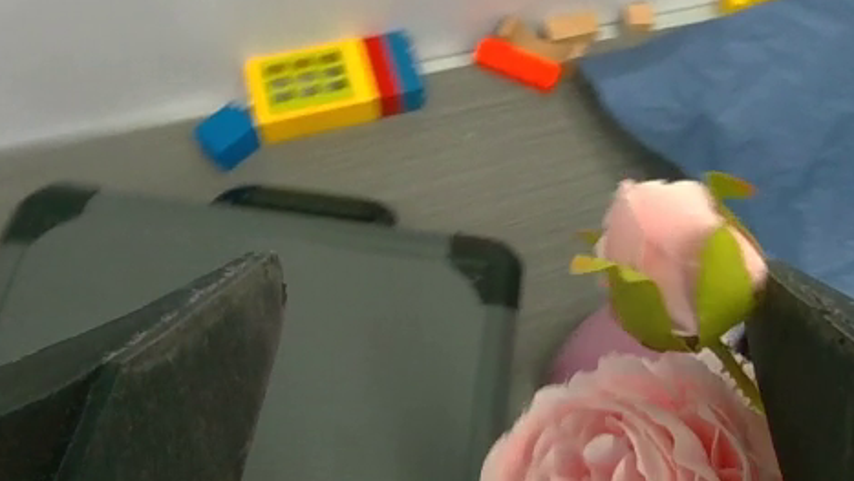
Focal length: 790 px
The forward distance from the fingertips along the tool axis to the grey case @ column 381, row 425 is 4.1 inches.
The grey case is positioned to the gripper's left.
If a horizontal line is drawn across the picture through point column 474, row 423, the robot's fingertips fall above it.
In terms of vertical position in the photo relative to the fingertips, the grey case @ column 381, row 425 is further down.
